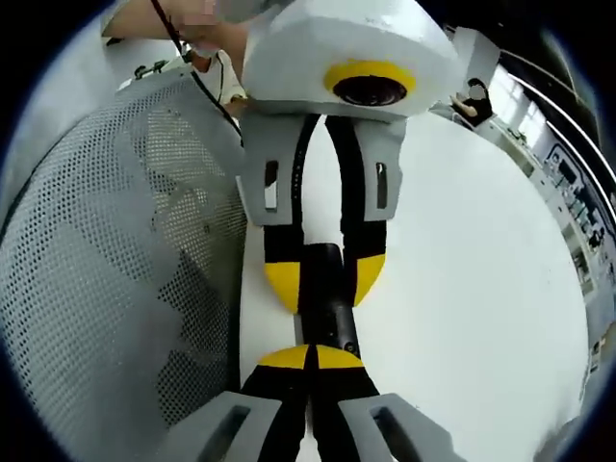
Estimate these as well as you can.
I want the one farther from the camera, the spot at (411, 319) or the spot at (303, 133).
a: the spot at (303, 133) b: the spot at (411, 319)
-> b
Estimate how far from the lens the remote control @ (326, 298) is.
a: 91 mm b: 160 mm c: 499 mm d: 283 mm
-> b
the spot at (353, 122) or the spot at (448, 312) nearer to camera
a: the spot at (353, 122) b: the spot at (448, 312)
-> a
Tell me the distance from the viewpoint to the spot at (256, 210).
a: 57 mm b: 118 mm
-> b
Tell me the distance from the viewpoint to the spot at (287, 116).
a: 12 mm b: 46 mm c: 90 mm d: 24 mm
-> c
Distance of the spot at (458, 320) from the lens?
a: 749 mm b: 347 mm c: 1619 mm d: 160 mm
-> d
